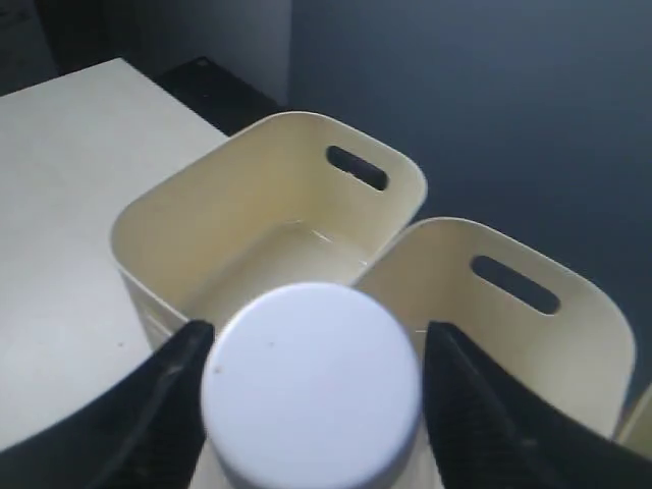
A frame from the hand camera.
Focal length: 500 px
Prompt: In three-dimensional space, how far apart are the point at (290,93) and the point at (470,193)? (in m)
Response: 0.465

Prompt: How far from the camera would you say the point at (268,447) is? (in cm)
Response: 7.8

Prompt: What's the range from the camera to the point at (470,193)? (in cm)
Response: 84.3

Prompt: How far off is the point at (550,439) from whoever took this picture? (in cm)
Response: 7.2

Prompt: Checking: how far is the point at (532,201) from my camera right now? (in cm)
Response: 76.4

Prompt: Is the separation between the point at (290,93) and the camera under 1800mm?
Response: Yes

